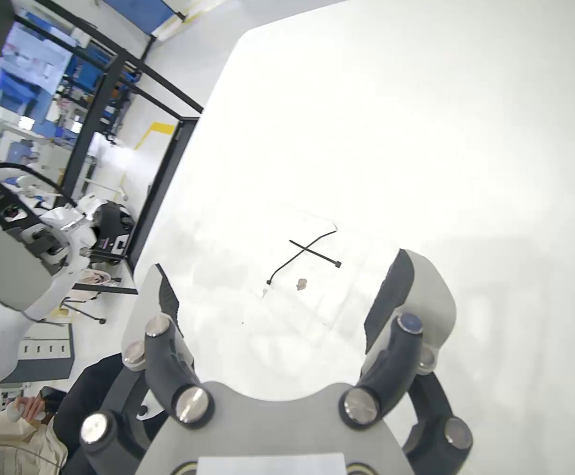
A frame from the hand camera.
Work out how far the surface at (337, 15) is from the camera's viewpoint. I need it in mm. 304mm.
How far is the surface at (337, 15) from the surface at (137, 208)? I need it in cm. 238.6cm
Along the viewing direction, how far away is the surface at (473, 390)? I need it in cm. Looks like 13.6cm.
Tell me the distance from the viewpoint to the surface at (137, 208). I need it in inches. The depth is 84.1in.
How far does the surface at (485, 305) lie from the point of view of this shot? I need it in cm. It's about 14.5cm away.
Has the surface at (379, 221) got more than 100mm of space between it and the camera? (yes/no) Yes.
